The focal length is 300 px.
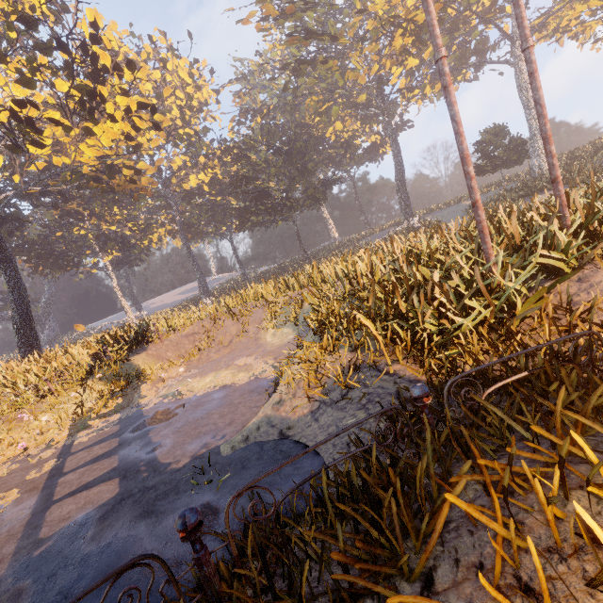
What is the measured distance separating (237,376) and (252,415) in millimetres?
3139

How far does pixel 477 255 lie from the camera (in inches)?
251

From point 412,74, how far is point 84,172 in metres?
36.5

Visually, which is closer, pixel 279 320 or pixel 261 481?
pixel 261 481

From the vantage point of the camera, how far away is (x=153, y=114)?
18.7 metres

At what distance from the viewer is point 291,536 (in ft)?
6.89

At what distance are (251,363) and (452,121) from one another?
831cm

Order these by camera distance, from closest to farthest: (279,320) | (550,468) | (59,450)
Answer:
(550,468) → (59,450) → (279,320)

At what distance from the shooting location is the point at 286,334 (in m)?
12.0

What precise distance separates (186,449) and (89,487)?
1831 millimetres

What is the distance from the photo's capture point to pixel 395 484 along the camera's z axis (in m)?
1.80

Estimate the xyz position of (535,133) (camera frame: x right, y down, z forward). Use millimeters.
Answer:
(20579, -14782, 26500)

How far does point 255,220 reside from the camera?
126 feet

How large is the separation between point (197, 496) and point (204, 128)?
4254cm

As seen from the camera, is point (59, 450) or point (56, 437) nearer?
point (59, 450)

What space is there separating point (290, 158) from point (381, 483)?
3793 cm

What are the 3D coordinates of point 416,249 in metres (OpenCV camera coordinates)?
(3.41, -1.54, 8.91)

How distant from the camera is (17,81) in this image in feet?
51.3

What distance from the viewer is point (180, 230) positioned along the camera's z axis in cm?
4512

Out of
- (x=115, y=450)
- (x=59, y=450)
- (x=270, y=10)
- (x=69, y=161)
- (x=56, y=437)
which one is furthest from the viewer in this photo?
(x=270, y=10)

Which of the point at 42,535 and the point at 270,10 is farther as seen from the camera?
the point at 270,10

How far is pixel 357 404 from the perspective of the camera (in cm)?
480

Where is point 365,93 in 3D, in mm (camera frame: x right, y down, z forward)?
(6902, -22545, 32719)
